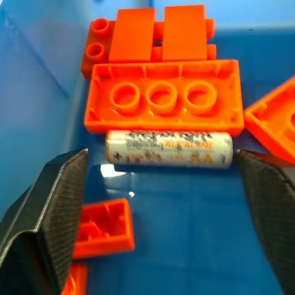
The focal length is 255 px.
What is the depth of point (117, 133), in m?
0.11
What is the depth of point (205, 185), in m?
0.11
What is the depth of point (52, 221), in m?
0.07
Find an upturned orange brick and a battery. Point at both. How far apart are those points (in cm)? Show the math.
Upturned orange brick: pixel (162, 105), depth: about 11.1 cm
Battery: pixel (168, 147), depth: about 10.4 cm
Gap across the image: about 1.9 cm
Depth gap = 11.1 - 10.4 = 0.7 cm
Straight-line distance = sqrt(gap across the image^2 + depth gap^2) = sqrt(1.9^2 + 0.7^2) = 2.0 cm
